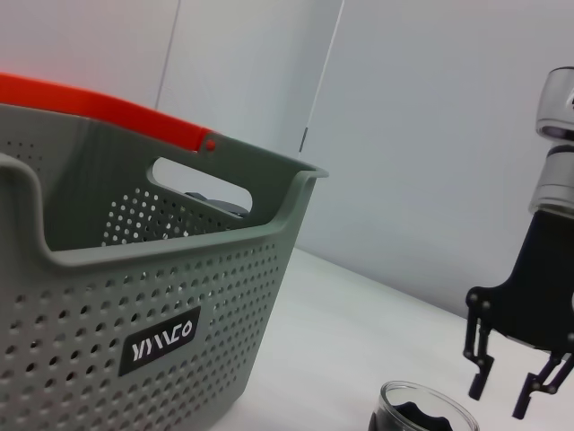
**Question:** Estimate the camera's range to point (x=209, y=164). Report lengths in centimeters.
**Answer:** 47.5

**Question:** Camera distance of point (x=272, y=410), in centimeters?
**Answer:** 43.7

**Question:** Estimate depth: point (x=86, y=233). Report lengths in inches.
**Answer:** 20.4

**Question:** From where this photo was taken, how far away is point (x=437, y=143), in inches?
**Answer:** 33.6

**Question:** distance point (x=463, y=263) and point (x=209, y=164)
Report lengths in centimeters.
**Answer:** 52.7

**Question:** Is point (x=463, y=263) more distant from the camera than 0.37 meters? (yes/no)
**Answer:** Yes.

